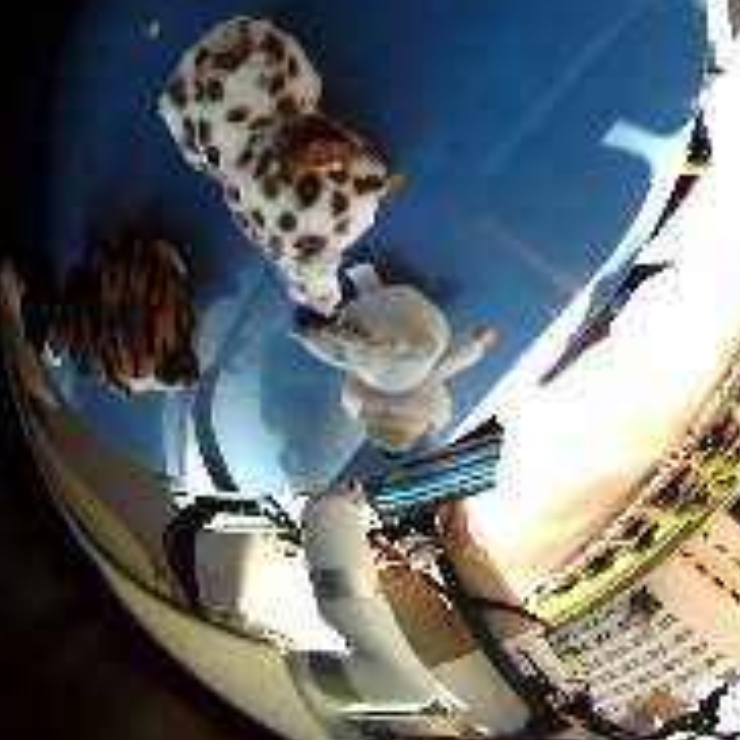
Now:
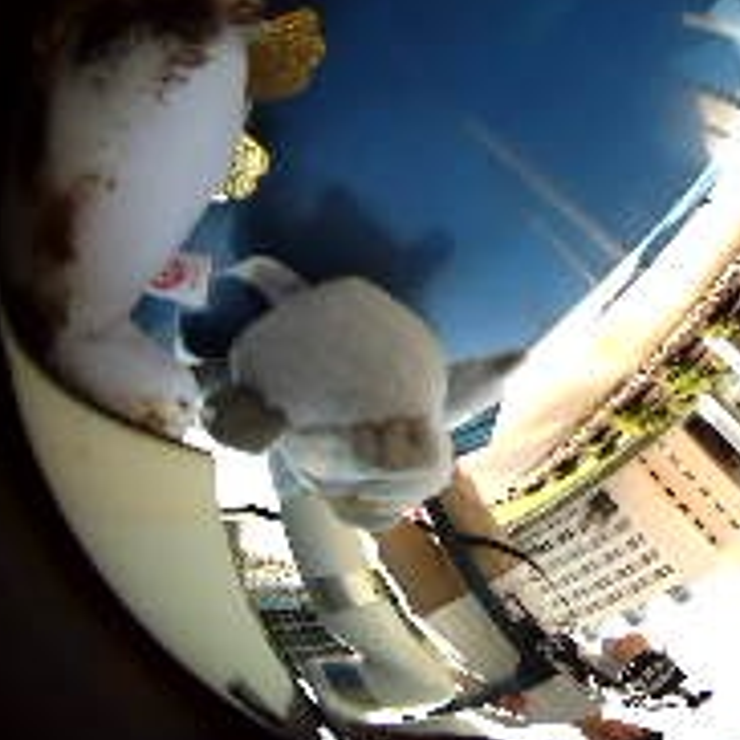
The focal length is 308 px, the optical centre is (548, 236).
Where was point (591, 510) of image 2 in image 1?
[632, 611]
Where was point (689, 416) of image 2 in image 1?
[731, 500]
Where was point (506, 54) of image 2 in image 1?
[477, 187]
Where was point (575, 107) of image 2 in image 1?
[515, 207]
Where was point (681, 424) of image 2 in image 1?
[723, 510]
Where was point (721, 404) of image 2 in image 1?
out of view
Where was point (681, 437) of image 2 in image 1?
[725, 524]
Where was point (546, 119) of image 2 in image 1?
[501, 214]
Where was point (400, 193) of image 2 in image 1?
[433, 248]
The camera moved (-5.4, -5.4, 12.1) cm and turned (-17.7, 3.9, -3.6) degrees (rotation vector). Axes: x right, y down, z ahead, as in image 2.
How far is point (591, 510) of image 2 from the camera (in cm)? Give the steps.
Same point in image 1: (632, 611)
Lens distortion: too large to triangulate
Estimated depth ≈ 556.0 cm
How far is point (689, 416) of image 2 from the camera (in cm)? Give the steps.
Same point in image 1: (731, 500)
Lens distortion: too large to triangulate
Estimated depth ≈ 587.9 cm
